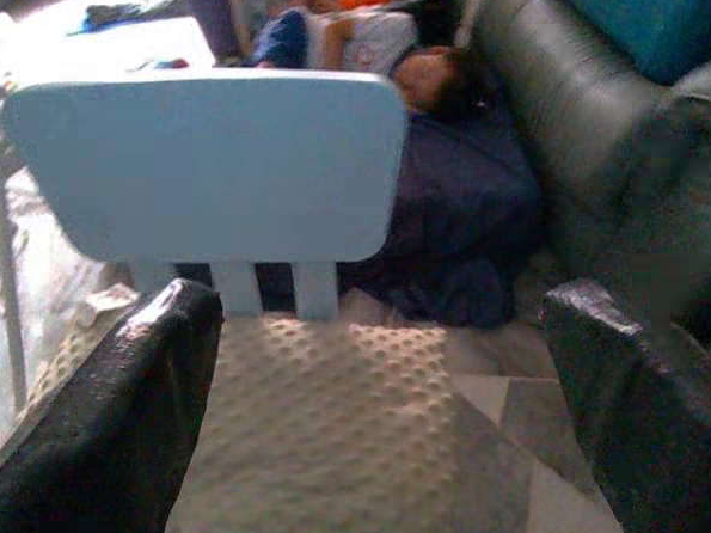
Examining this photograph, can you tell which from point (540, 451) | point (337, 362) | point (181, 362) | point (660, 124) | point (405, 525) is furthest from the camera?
point (540, 451)

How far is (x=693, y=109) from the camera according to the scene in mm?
606

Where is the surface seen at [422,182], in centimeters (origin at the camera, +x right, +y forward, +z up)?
(13.1, 94.1, 16.3)

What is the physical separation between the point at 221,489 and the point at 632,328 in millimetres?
396

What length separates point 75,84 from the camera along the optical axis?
0.401 m

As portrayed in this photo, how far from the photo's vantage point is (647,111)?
70.3 centimetres

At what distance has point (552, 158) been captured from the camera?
899 mm

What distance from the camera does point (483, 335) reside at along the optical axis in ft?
3.220

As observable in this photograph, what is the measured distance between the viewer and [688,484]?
6.3 centimetres

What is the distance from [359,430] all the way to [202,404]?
35.5cm

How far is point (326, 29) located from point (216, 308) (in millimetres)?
1146

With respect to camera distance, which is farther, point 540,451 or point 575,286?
point 540,451

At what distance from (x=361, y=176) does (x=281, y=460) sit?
0.261m

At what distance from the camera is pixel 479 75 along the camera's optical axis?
1071 mm

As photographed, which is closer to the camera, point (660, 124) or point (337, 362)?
point (337, 362)

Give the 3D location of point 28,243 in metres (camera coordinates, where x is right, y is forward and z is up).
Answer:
(-0.826, 1.196, 0.059)

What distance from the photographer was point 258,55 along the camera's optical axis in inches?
43.40

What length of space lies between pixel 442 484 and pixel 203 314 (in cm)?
37.1

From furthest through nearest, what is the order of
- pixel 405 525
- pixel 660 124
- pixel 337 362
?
pixel 660 124, pixel 337 362, pixel 405 525

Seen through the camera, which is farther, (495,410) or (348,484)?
(495,410)

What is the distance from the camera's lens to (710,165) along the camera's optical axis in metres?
0.622

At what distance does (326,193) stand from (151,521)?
405mm

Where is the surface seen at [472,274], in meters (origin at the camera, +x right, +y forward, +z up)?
(0.243, 1.003, -0.017)
